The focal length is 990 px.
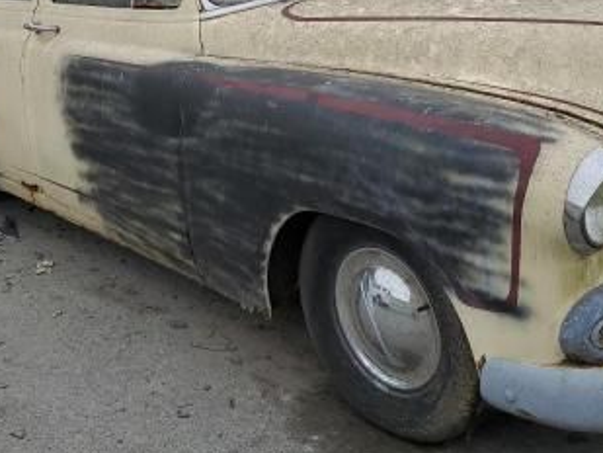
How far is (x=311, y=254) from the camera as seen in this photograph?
307 centimetres

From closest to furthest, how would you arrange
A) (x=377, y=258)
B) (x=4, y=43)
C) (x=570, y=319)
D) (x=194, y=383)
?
1. (x=570, y=319)
2. (x=377, y=258)
3. (x=194, y=383)
4. (x=4, y=43)

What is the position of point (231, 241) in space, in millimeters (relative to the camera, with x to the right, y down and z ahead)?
(-232, 46, 3291)

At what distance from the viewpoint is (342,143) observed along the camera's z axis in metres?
2.78

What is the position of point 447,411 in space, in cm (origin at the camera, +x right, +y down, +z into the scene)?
(41, 52, 284)

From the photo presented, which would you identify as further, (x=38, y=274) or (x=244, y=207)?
(x=38, y=274)

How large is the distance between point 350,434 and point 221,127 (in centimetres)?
105

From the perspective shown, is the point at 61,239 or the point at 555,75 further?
the point at 61,239

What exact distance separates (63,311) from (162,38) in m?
1.24

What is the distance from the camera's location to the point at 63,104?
3.97 metres

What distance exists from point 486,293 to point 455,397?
1.37 feet

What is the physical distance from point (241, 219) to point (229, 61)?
554 mm

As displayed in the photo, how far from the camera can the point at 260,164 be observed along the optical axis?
10.0 feet

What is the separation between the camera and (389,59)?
3.07m

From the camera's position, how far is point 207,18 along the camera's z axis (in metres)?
3.50

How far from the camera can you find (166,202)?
11.6 ft

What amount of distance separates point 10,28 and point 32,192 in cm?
73

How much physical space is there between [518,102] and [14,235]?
9.94ft

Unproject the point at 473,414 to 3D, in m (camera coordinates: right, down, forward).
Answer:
(0.48, 0.52, 2.82)

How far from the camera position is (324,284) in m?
3.09

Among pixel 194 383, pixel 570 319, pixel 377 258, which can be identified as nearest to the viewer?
pixel 570 319

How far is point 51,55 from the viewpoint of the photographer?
13.2 ft

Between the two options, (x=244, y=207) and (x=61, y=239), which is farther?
(x=61, y=239)
